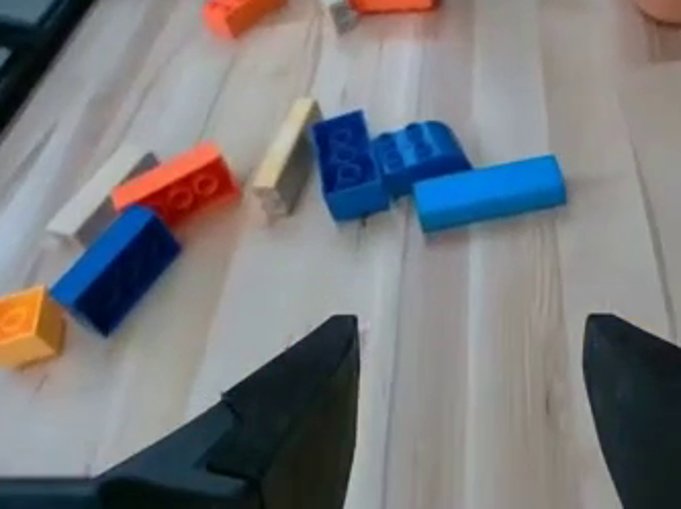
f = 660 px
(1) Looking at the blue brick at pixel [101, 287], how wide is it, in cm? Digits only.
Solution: 3.6
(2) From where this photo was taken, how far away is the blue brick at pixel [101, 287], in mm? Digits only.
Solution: 335
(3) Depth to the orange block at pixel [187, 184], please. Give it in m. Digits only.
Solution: 0.378
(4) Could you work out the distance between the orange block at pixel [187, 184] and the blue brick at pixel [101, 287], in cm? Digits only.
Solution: 7.5
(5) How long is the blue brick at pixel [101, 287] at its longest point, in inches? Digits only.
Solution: 2.5
